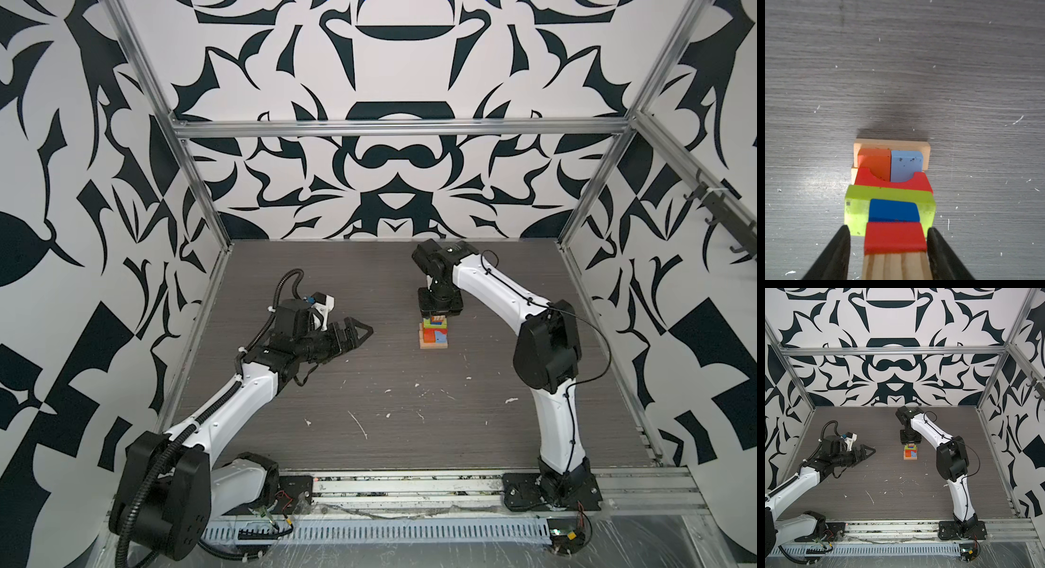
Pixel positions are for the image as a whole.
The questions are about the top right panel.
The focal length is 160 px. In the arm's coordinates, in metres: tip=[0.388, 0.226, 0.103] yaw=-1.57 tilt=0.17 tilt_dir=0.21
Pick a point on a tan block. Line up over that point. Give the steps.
Tan block: pixel (895, 270)
Spot straight below the gripper: (891, 179)
Error right in the picture: about 0.004 m
Error up in the picture: about 0.005 m (measured in the arm's xy plane; from this camera angle, the point appears below the landing spot)
Picture right, in the arm's axes = (cos(yaw), sin(yaw)) = (cos(-1.57), sin(-1.57)) = (0.001, -1.000)
Picture up, in the arm's axes = (-sin(yaw), cos(yaw)) = (1.000, 0.001)
Move = error right * picture right + error up * picture up = 0.004 * (0.001, -1.000) + 0.005 * (1.000, 0.001) = (0.005, -0.004) m
Target = tip + move = (0.388, 0.226) + (0.005, -0.004) = (0.393, 0.222) m
Distance to move = sqrt(0.005^2 + (-0.004)^2) = 0.006 m
Lined up to begin with (within 0.02 m)? 0.006 < 0.02, so yes
